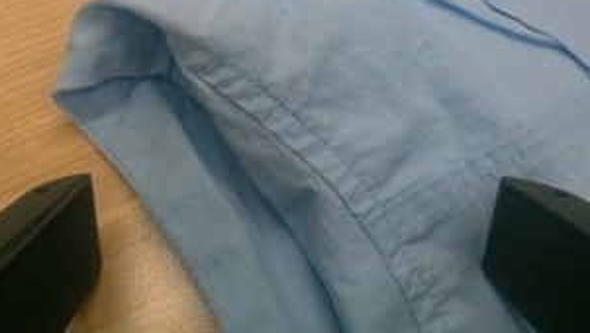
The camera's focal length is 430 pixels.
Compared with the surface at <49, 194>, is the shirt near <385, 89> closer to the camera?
No.

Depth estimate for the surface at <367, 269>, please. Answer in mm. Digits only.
85

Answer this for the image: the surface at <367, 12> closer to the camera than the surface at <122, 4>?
No.

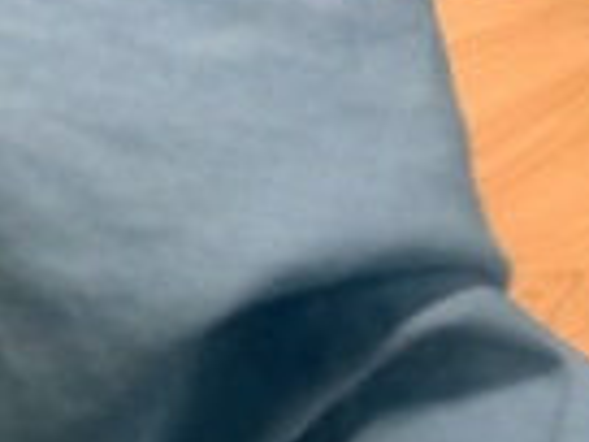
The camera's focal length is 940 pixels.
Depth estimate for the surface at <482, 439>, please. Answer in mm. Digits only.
72

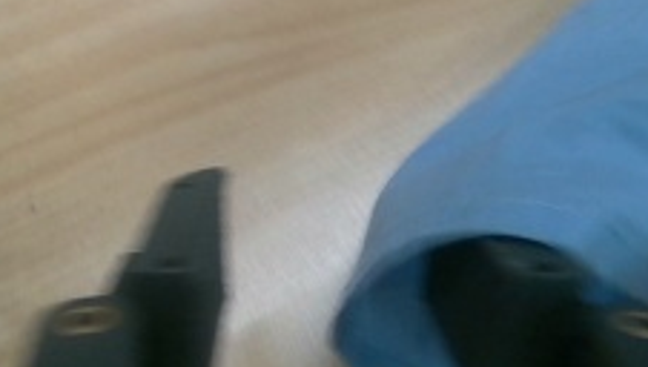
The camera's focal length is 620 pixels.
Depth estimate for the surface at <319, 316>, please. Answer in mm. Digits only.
147

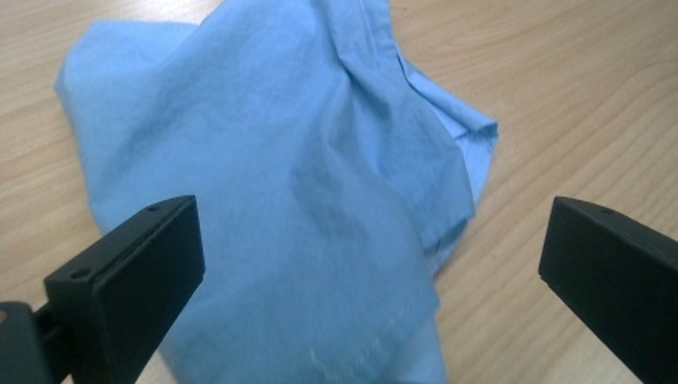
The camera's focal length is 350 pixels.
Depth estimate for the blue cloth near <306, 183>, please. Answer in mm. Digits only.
161

